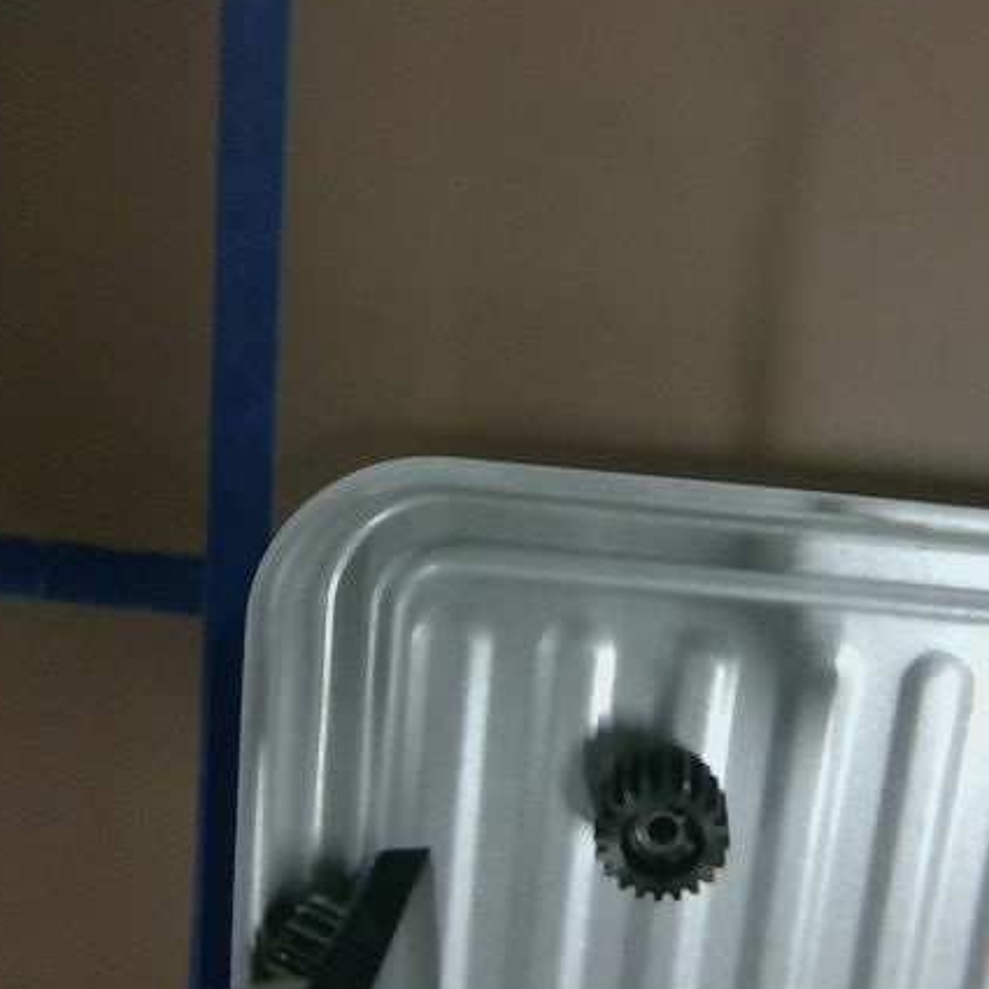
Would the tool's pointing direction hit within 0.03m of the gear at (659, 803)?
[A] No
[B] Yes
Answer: [B] Yes
